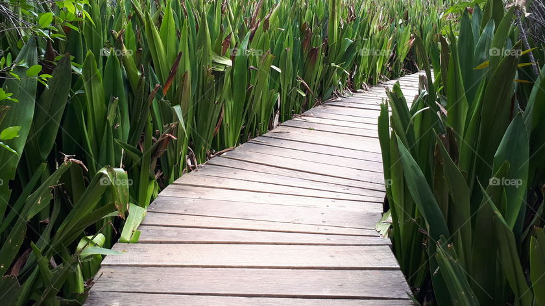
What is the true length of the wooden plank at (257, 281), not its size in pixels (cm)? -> About 118.0 centimeters.
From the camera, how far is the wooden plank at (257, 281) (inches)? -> About 104.0 inches.
